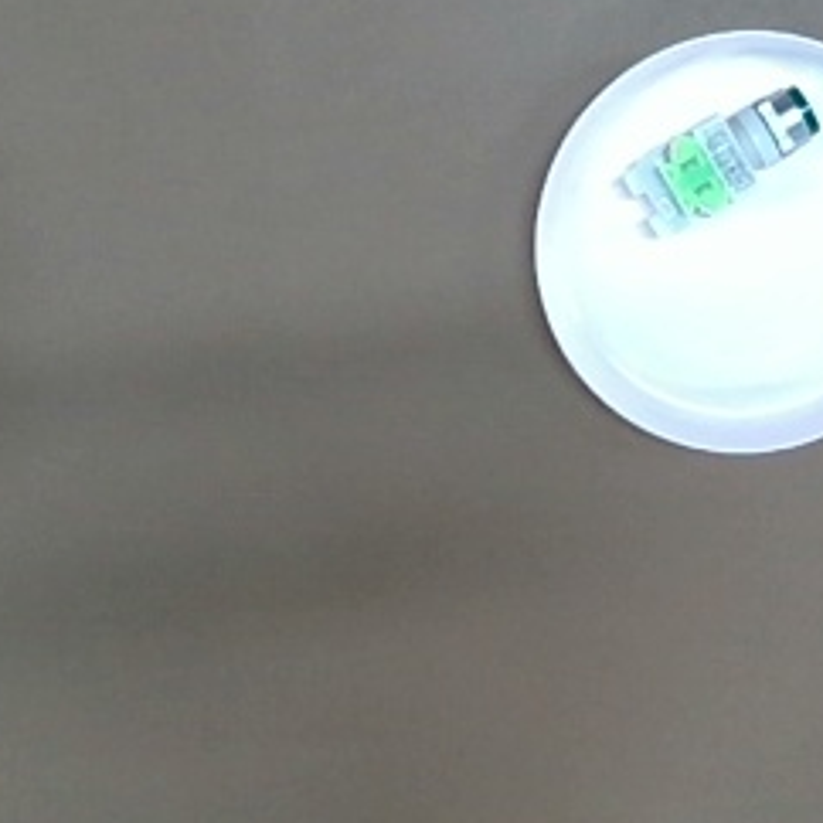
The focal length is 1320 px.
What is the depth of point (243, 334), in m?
0.60
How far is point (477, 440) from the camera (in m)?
0.61
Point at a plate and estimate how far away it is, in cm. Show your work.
Location: (756, 328)
Opposite edges: (746, 32), (746, 454)
Apparent size = 454 - 32 = 422 px
True size ≈ 18.5 cm
Distance from the camera = focal length · true size / apparent size = 1320 · 18.5 / 422 = 57.9 cm
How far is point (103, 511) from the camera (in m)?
0.62
